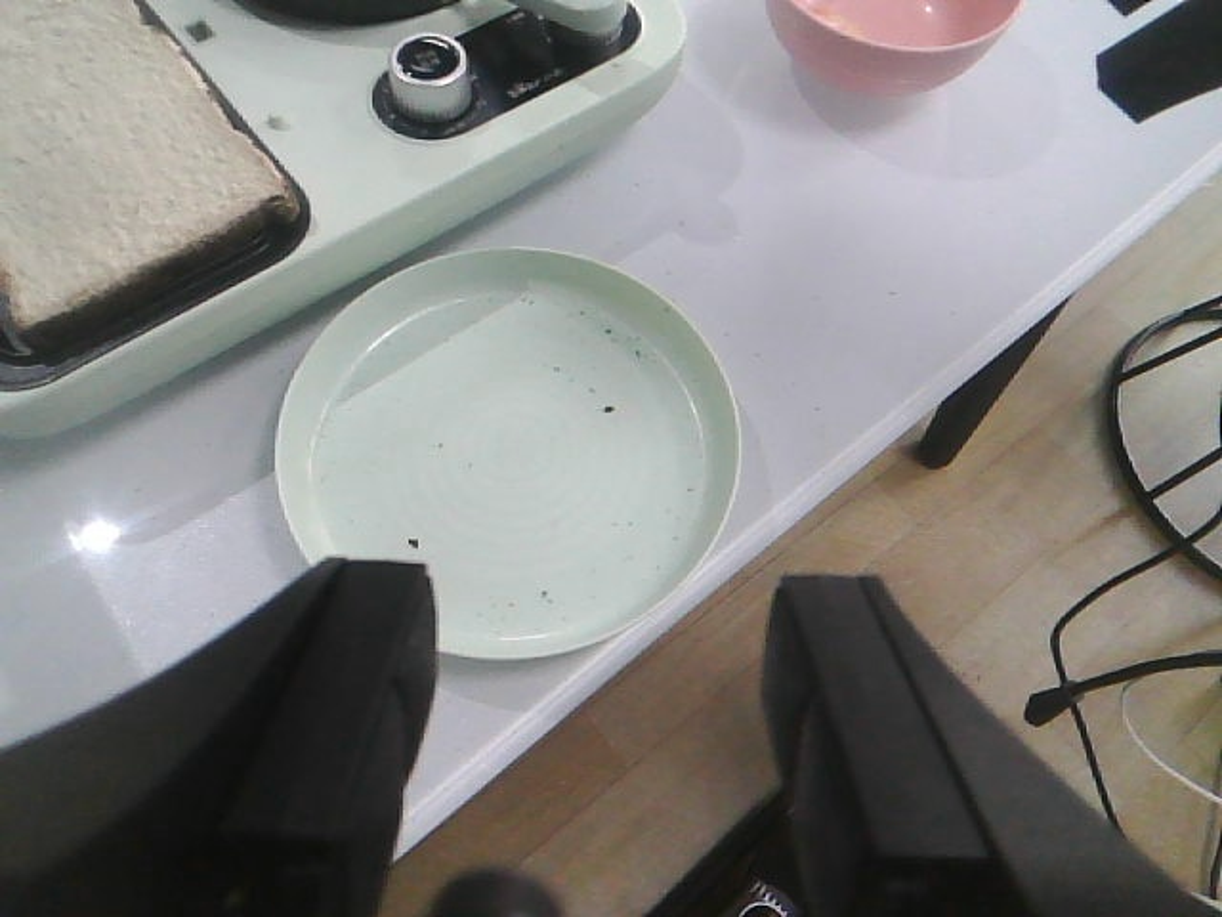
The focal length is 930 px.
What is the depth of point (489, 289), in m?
0.42
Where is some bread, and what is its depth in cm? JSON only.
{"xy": [134, 186], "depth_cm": 35.5}
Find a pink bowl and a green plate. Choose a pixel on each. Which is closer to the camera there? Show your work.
Pink bowl: at (867, 46), depth: about 44.5 cm
Green plate: at (510, 421), depth: about 39.7 cm
Comparison: 39.7 < 44.5
Answer: green plate
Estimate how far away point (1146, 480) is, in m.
1.30
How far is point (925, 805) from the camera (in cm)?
7.7
